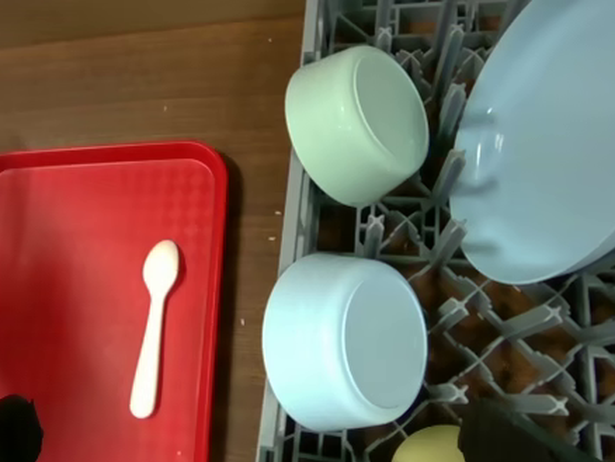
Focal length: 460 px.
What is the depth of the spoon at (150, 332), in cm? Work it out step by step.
Actual size ≈ 15.5 cm
Edge pixels: (136, 415), (166, 240)
Size in the image = √((166 − 136)² + (415 − 240)²) = 178 px
Distance from the camera = focal length × actual size ÷ size in the image = 460 × 15.5 ÷ 178 = 40.1 cm
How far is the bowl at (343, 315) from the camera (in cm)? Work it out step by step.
Actual size ≈ 10.0 cm
Edge pixels: (344, 257), (344, 429)
Size in the image = 429 − 257 = 172 px
Distance from the camera = focal length × actual size ÷ size in the image = 460 × 10.0 ÷ 172 = 26.7 cm
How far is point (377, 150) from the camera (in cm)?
29.7
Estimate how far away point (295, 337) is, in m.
0.262
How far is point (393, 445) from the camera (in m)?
0.332
